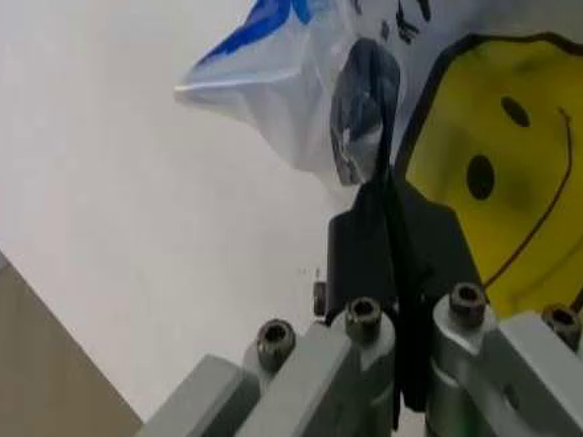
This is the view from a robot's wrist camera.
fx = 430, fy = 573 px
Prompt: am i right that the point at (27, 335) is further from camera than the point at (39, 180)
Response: Yes.

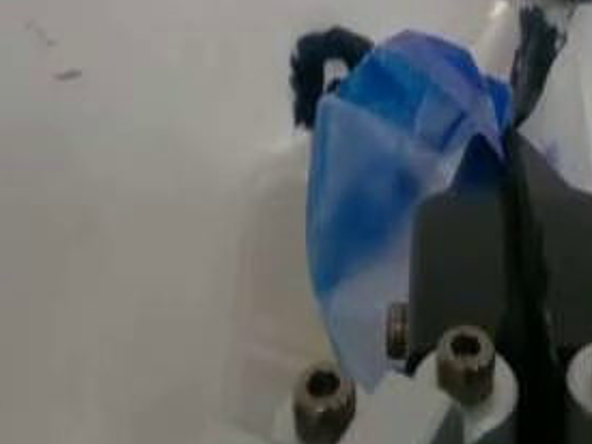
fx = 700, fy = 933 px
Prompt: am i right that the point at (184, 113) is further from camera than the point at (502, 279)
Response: Yes.

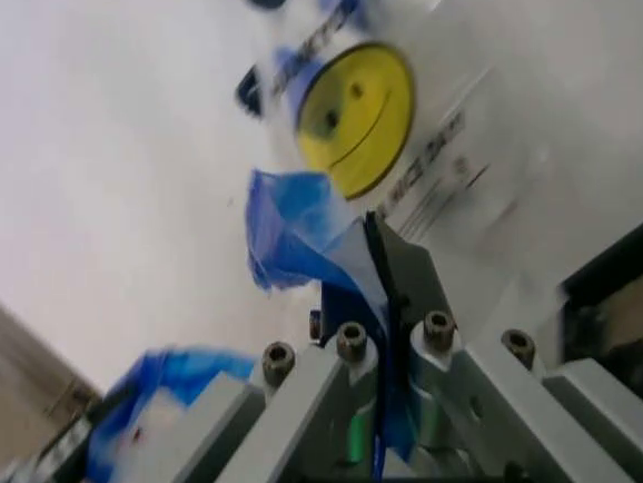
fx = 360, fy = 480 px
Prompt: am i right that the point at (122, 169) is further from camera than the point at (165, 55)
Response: Yes.

